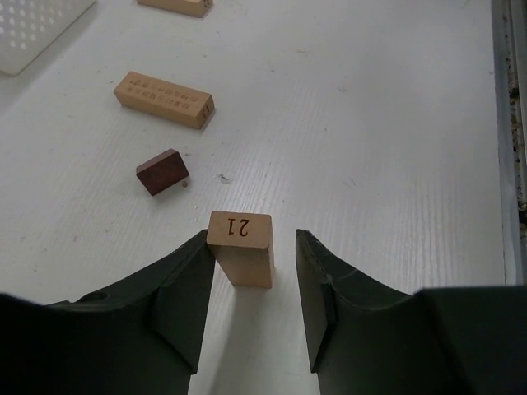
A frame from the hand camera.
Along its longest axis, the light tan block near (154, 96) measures 77 mm.
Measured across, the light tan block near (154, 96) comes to 28 mm.
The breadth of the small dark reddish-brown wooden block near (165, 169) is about 29 mm.
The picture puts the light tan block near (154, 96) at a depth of 243 mm.
